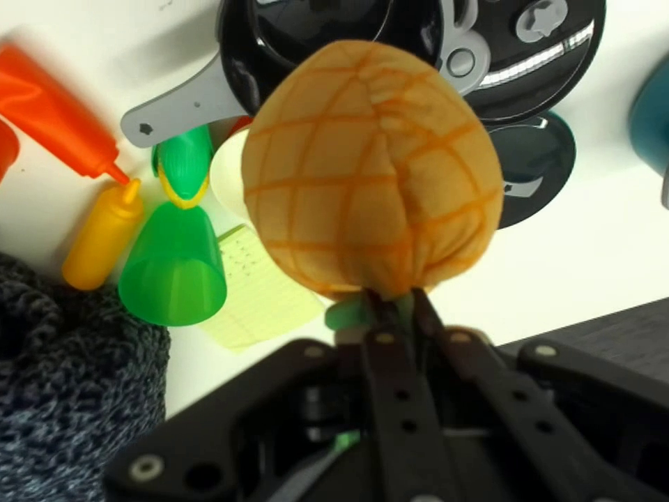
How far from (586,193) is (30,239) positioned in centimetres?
49.2

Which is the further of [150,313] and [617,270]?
[617,270]

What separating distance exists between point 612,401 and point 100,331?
0.363m

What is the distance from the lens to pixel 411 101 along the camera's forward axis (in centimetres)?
15.1

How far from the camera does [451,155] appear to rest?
0.492 feet

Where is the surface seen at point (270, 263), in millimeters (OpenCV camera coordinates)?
(-59, 12, 469)

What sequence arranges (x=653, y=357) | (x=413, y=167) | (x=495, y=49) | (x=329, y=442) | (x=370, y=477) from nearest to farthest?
(x=370, y=477) < (x=329, y=442) < (x=413, y=167) < (x=495, y=49) < (x=653, y=357)

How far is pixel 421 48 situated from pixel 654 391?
0.698 feet

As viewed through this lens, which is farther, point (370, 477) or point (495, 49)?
point (495, 49)

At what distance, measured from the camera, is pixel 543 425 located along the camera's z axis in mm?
92

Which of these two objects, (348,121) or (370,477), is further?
(348,121)

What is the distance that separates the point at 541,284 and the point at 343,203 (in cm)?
47.9

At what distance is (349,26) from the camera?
0.277 meters

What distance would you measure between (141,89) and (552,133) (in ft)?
0.982

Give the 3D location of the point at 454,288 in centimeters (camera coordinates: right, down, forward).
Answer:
(12.6, 4.0, 55.3)

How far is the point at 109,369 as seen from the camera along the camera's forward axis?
0.349 meters

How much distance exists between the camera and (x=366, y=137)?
0.146 meters

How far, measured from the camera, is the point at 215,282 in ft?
1.275

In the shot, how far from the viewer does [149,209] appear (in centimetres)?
40.8

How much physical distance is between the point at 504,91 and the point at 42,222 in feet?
1.204

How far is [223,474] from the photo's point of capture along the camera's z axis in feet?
0.280

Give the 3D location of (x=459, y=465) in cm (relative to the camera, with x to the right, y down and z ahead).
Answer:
(2.1, 3.7, 8.9)

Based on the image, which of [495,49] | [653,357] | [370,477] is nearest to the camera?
[370,477]
